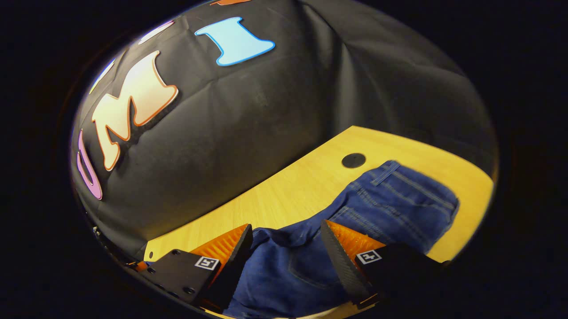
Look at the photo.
Q1. Looking at this photo, what's the depth of the spot at (188, 102)? (in cm)
A1. 25.4

Q2. how far apart the spot at (255, 191) and the round black cap at (353, 160)
(in cm)
A2. 27.2

Q3. What's the depth of the spot at (255, 191) in this frame? (in cm)
A3. 38.3

